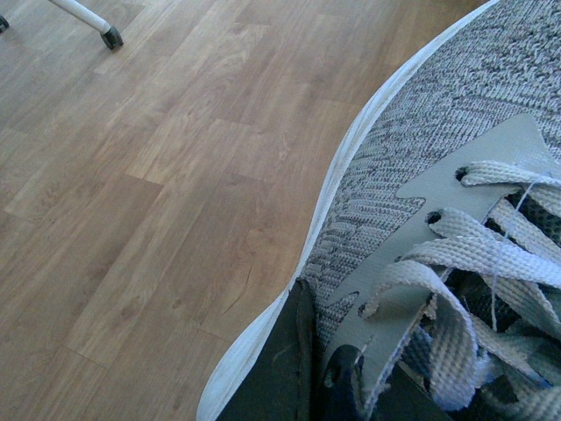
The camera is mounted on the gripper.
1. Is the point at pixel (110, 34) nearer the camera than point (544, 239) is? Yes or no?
No.
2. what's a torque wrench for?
it tightens a bolt or nut to a set amount of turning force.
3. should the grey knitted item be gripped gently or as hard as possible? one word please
gently
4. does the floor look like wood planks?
yes, it does
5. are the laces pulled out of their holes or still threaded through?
the laces are still threaded through the holes.
